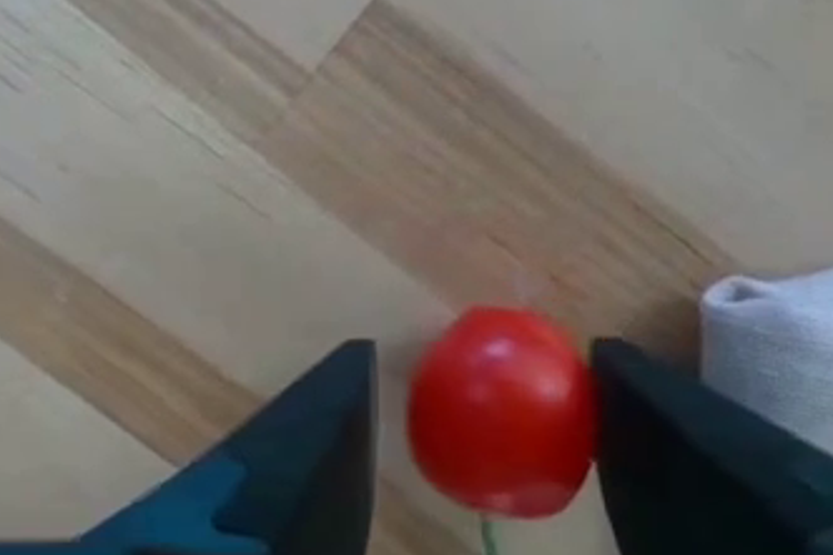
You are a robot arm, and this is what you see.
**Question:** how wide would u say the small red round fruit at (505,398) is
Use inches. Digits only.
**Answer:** 0.9

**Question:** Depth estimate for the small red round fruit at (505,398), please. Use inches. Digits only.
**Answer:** 3.7

